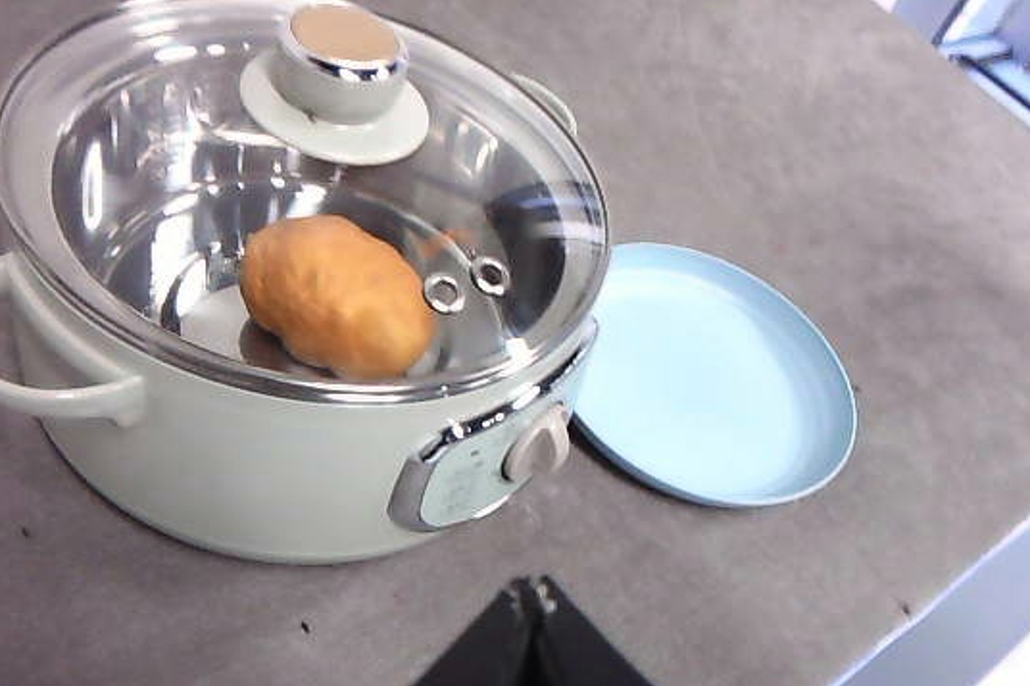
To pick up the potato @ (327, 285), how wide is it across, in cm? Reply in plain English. Edge to edge, the potato @ (327, 285) spans 6.4 cm.
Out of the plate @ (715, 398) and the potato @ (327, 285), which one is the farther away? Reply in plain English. Between the plate @ (715, 398) and the potato @ (327, 285), the greater distance from the camera belongs to the plate.
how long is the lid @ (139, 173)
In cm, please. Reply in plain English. In the real world, the longest dimension of the lid @ (139, 173) is about 23.5 cm.
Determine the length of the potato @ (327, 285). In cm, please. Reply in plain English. The longest measurement of the potato @ (327, 285) is around 9.0 cm.
